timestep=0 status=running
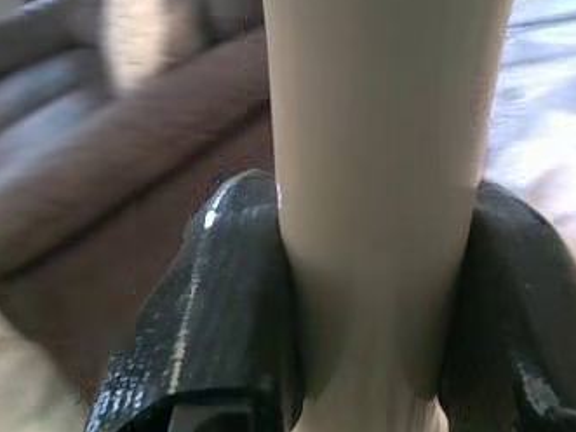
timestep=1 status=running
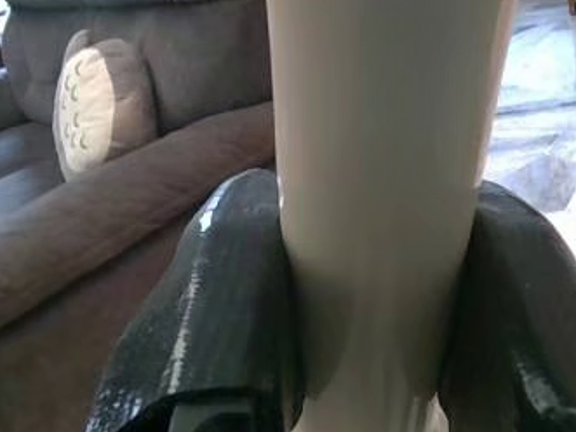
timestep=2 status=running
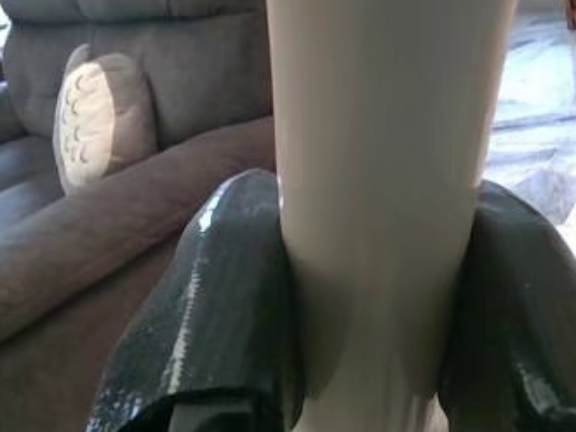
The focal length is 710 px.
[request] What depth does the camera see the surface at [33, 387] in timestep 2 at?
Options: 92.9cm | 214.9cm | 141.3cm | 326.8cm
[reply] 92.9cm
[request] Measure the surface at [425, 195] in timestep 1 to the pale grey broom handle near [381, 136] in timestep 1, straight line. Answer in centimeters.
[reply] 0.8cm.
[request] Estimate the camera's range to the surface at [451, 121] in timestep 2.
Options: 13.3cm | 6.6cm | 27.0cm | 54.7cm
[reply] 6.6cm
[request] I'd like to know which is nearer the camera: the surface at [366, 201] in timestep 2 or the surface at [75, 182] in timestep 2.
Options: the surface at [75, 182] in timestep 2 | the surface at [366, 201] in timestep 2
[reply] the surface at [366, 201] in timestep 2
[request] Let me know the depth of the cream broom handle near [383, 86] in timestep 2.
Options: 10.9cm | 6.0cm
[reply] 6.0cm
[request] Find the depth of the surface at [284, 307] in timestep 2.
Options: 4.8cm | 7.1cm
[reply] 7.1cm
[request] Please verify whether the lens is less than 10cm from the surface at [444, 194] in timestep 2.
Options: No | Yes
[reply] Yes
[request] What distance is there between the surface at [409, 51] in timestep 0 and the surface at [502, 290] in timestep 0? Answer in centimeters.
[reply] 2.7cm.
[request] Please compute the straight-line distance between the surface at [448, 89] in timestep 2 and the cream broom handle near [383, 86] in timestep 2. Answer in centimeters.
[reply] 0.7cm.
